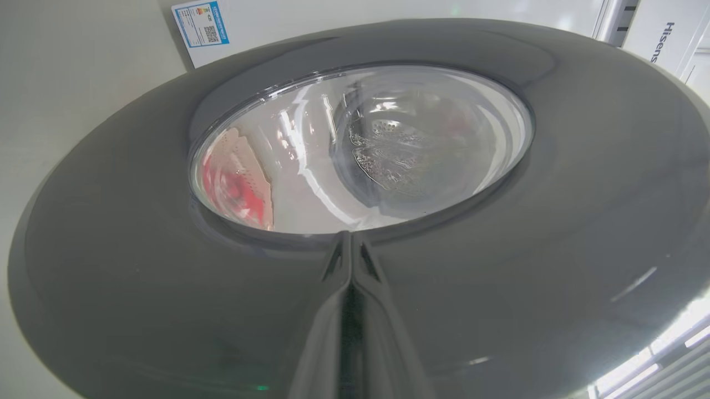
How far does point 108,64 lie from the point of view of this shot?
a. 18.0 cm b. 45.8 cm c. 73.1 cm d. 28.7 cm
b
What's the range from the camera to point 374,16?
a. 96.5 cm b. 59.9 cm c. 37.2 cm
c
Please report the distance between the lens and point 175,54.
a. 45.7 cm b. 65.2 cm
a
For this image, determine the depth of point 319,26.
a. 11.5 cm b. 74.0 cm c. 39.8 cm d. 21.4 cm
c
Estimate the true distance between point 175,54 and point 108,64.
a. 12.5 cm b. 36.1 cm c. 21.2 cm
a
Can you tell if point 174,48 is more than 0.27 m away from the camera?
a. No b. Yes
b
